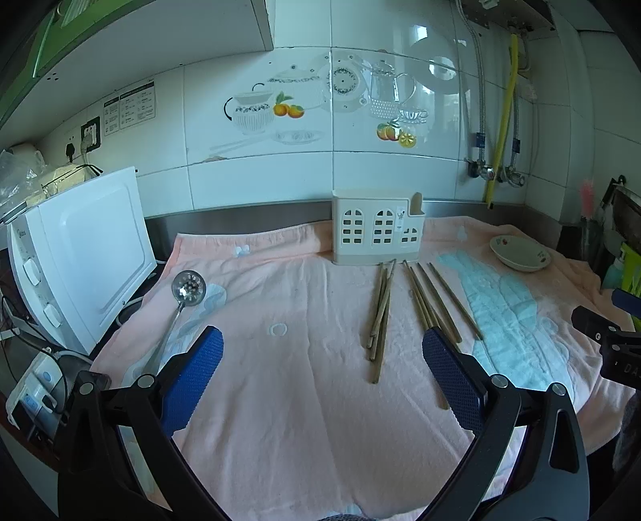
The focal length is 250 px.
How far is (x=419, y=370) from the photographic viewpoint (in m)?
0.268

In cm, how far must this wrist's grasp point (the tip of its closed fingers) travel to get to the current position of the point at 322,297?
28.0

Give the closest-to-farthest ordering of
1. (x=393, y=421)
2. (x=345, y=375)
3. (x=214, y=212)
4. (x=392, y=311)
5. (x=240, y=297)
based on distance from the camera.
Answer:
(x=393, y=421)
(x=345, y=375)
(x=392, y=311)
(x=240, y=297)
(x=214, y=212)

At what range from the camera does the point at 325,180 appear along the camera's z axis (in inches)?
20.90

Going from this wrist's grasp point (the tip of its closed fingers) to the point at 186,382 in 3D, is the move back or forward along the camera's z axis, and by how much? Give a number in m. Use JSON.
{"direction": "back", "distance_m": 0.058}

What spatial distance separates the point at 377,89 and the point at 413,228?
32.1 cm

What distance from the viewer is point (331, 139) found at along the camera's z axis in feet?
1.606

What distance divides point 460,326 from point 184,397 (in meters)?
0.373

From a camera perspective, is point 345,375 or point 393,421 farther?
point 345,375

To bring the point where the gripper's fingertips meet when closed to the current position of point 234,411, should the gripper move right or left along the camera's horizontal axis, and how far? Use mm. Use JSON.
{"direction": "left", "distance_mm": 96}

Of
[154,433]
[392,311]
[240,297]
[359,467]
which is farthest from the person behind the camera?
[240,297]

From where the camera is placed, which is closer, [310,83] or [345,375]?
[345,375]

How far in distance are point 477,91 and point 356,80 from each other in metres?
0.343

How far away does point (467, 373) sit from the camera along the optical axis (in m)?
0.068

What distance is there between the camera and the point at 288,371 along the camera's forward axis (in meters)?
0.275

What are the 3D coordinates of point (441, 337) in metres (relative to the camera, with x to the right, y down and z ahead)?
(0.050, 0.033, 0.092)

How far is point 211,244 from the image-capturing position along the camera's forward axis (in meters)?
0.518

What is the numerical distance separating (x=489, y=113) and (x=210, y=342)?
0.767 m

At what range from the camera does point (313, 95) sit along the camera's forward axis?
438mm

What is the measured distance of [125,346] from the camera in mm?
275

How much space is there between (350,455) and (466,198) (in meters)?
0.656

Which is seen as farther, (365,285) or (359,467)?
(365,285)

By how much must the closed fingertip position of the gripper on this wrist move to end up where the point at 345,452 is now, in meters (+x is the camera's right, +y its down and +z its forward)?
(0.021, 0.149, 0.051)

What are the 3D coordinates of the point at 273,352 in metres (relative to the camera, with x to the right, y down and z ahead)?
(-0.065, 0.122, 0.301)

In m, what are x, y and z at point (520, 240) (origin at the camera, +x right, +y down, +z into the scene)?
(0.565, -0.055, 0.541)

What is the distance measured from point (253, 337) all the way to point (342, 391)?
0.146m

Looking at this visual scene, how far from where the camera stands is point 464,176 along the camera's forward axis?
55.7cm
